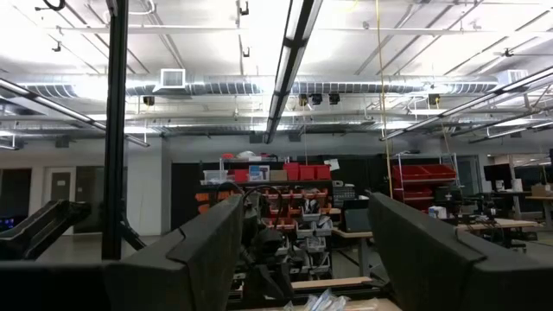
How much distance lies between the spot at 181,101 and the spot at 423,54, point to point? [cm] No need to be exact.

About 345 cm.

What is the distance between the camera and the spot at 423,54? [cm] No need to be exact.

Maybe 349 cm.

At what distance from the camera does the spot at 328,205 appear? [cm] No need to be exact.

Looks like 245 cm.

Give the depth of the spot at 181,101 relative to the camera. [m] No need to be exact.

It's 4.30 m away.

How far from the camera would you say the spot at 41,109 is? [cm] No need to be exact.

It's roughly 397 cm from the lens.

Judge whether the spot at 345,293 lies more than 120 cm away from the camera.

No.

